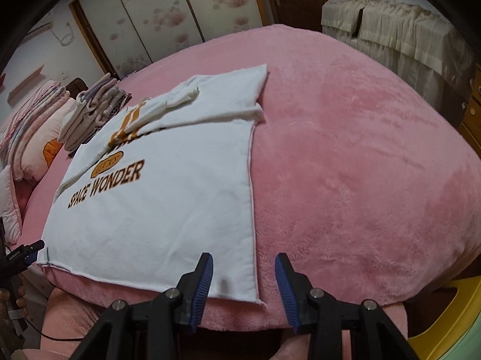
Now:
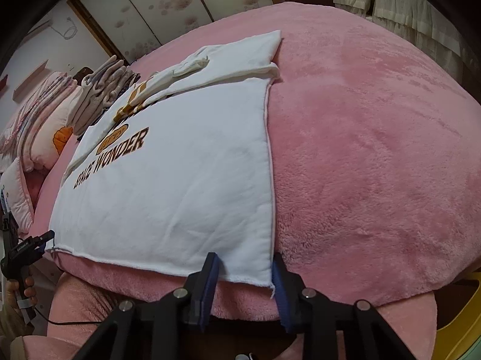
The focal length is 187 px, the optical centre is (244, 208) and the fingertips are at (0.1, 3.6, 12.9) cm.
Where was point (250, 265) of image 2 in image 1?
[238, 285]
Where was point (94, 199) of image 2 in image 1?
[93, 223]
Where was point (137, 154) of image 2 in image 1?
[135, 185]
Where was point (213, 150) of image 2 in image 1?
[205, 189]
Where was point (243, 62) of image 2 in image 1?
[231, 102]
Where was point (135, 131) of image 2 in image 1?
[131, 161]
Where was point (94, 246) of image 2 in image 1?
[94, 267]
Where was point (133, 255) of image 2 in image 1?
[134, 277]
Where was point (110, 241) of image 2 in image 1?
[111, 264]
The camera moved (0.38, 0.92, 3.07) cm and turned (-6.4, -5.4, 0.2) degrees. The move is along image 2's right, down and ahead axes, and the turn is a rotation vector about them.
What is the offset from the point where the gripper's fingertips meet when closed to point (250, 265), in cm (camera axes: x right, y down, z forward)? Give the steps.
Match in image 1: (238, 285)
Lens distortion: small
Without the rotation = (238, 285) rotated by (6.4, 5.4, -0.2) degrees = (256, 262)
Disparity in x = 256 - 250 = 6 px, too small to triangulate
Estimated depth ≈ 10.5 cm
Right of the camera = (x - centre x) × depth / focal length = (250 - 244) × 10.5 / 187 = 0.3 cm
Down from the camera = (y - centre y) × depth / focal length = (265 - 208) × 10.5 / 187 = 3.2 cm
From the fingertips = (right, down, depth) - fingertips = (0.3, 3.2, 10.5) - (0.1, 3.6, 12.9) = (0.2, -0.4, -2.4) cm
Is that point where the fingertips would close? yes
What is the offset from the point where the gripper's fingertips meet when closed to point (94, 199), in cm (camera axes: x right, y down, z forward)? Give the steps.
Match in image 1: (93, 223)
Lens distortion: large, but it has little effect on this depth
Without the rotation = (93, 223) rotated by (6.4, 5.4, -0.2) degrees = (120, 202)
Disparity in x = 120 - 94 = 26 px
Pixels from centre = 120 - 244 = -124 px
Depth = (focal length × move right - pixels from centre × move ahead) / disparity = (187 × 0.38 - (-124) × 3.07) / 26 = (71.06 - (-380.68)) / 26 = 451.74 / 26 = 17.4 cm
Right of the camera ≈ -18.4 cm
Down from the camera ≈ -1.1 cm
From the fingertips = (right, down, depth) - fingertips = (-18.4, -1.1, 17.4) - (0.1, 3.6, 12.9) = (-18.5, -4.7, 4.5) cm
Is that point where the fingertips would close? no
